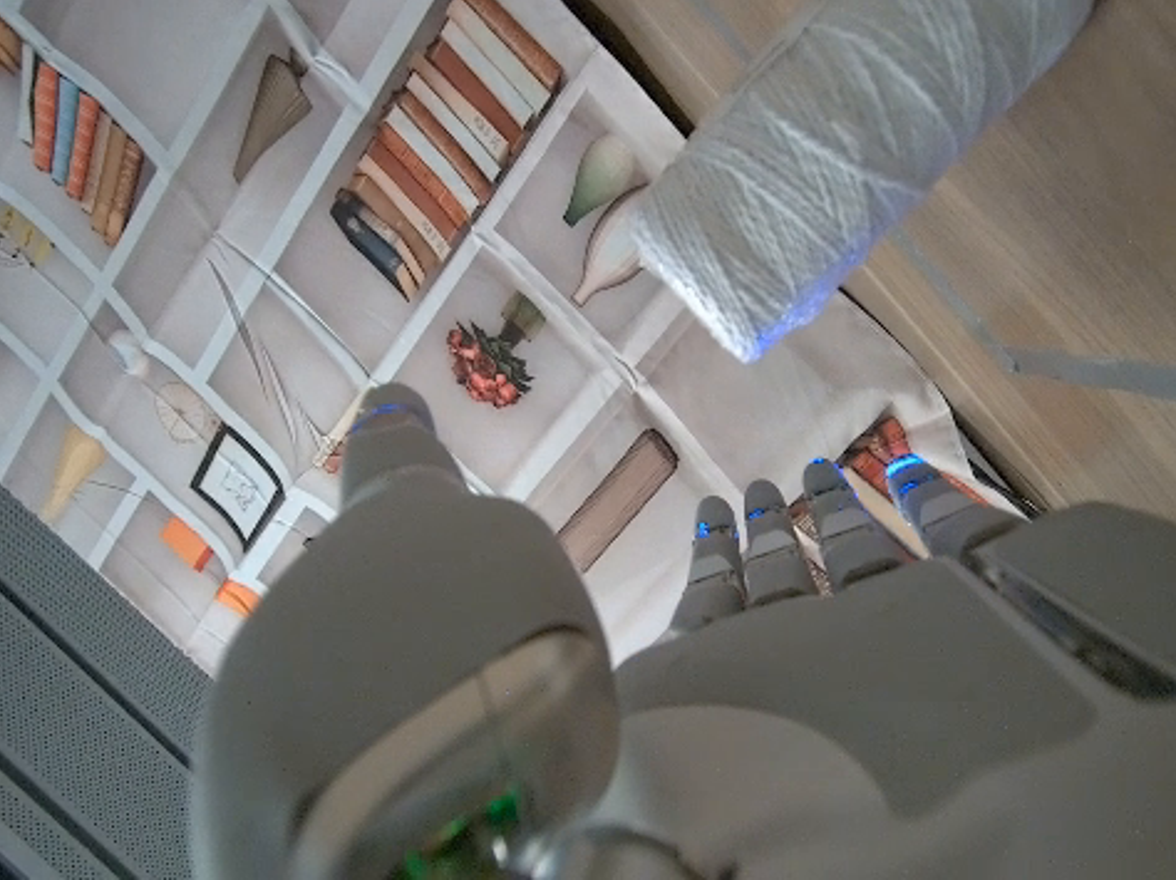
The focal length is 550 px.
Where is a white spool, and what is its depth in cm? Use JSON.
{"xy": [904, 63], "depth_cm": 11.3}
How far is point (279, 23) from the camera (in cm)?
55.0
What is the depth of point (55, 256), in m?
0.635
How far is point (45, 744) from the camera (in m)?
1.089
